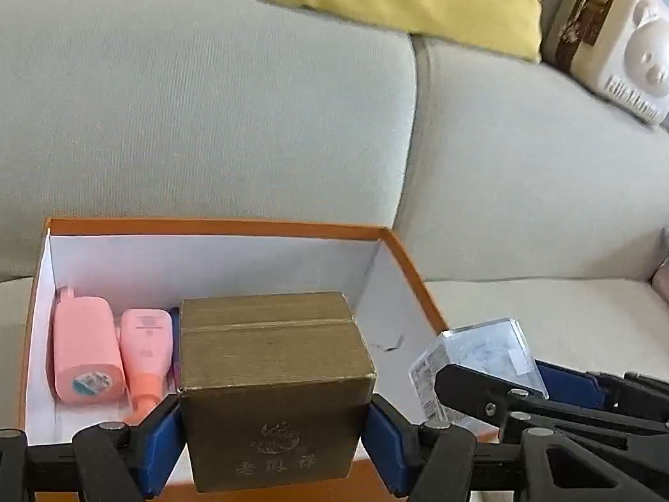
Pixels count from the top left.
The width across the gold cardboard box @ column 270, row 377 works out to 2.1 in.
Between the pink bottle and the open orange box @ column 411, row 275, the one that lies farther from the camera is the open orange box.
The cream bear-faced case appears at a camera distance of 19.6 in.
